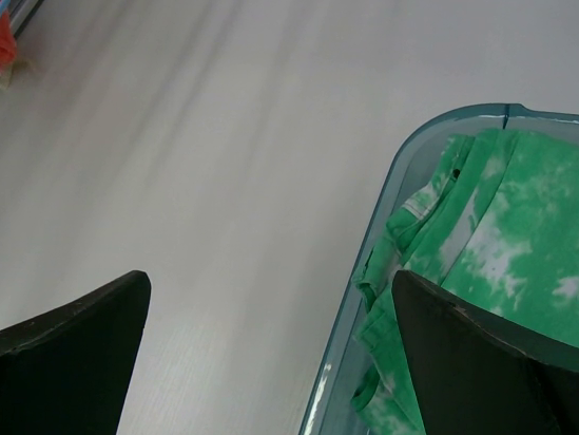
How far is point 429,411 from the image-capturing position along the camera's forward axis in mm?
116

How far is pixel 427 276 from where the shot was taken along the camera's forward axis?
29.7cm

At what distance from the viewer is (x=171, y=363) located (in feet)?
1.353

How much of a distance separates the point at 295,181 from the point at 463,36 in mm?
261

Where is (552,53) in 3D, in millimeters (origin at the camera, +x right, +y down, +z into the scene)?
(280, -175, 444)

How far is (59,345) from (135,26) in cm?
71.3

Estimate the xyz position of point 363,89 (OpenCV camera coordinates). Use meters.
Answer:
(0.087, -0.152, 0.493)

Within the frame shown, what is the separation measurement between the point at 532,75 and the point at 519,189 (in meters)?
0.209

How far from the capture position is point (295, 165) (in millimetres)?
473

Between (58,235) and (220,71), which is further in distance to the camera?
(220,71)

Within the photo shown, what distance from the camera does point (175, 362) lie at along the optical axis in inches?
16.22

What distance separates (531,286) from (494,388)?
0.754 ft

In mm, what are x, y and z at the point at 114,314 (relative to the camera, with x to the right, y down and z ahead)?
(-50, 28, 116)

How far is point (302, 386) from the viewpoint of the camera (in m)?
0.370

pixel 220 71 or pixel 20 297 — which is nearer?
pixel 20 297

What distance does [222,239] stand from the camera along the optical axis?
458 millimetres

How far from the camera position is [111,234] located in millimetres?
505

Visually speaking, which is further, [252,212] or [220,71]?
[220,71]

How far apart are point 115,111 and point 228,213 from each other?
27.4 cm

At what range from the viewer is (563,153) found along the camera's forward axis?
0.981ft

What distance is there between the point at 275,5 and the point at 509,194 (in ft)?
1.489

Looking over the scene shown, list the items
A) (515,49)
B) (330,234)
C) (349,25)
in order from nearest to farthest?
1. (330,234)
2. (515,49)
3. (349,25)

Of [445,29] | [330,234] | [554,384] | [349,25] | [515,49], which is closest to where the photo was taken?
[554,384]
